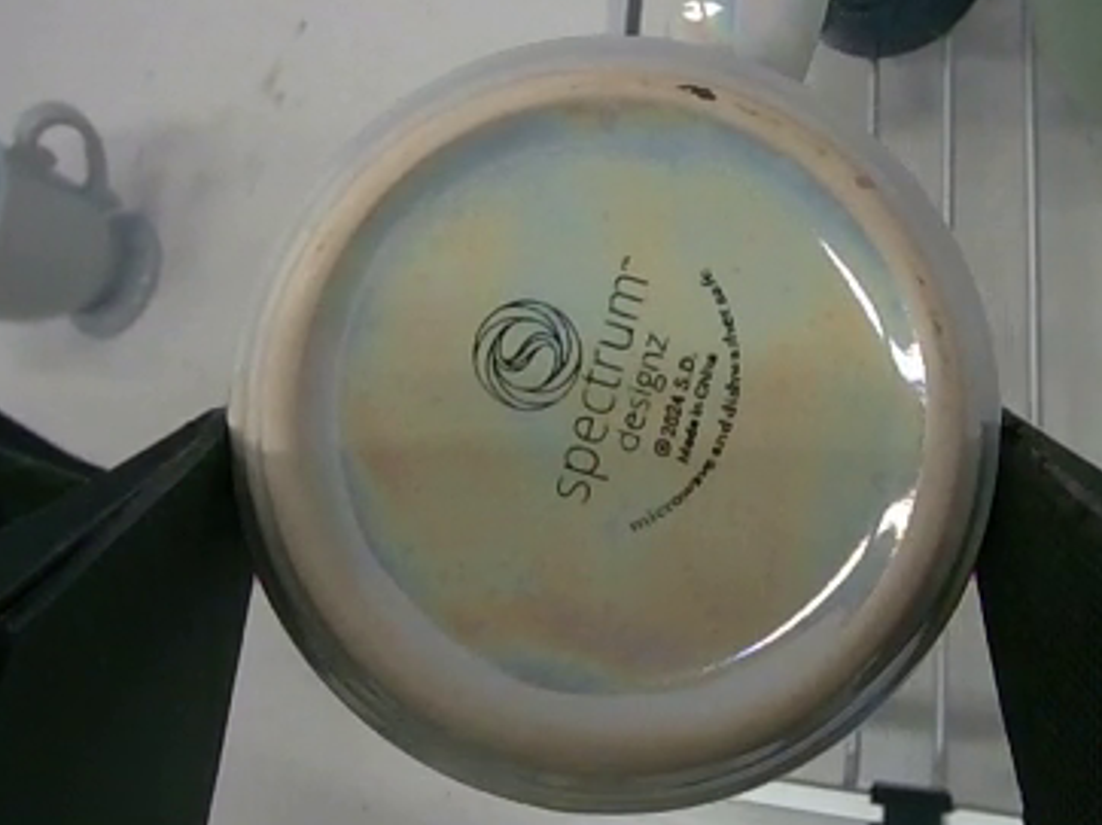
**Let's figure out how wide the floral whitish cup at pixel column 613, row 400 is.**
82 millimeters

**Along the viewing direction, how far away is the floral whitish cup at pixel column 613, row 400?**
132 millimeters

